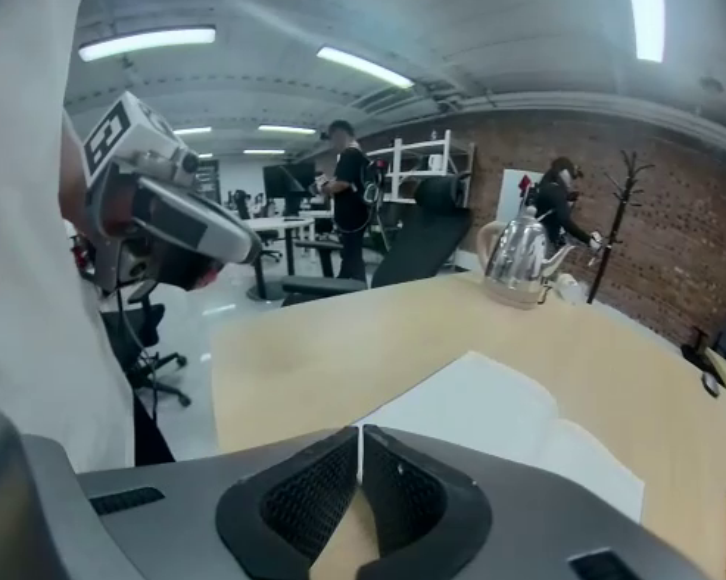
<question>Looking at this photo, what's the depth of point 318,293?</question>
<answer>About 58.2 centimetres</answer>
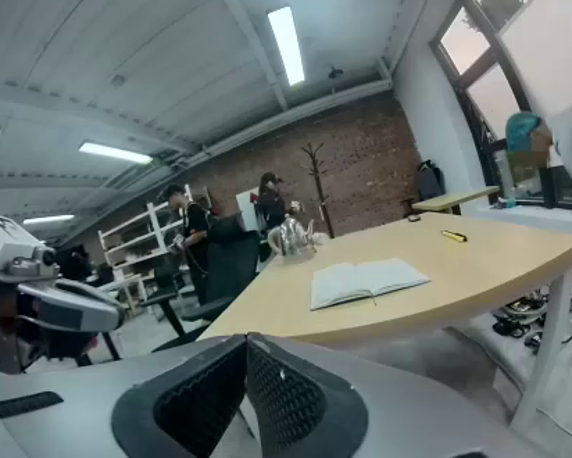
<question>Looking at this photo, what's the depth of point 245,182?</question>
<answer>About 396.5 centimetres</answer>
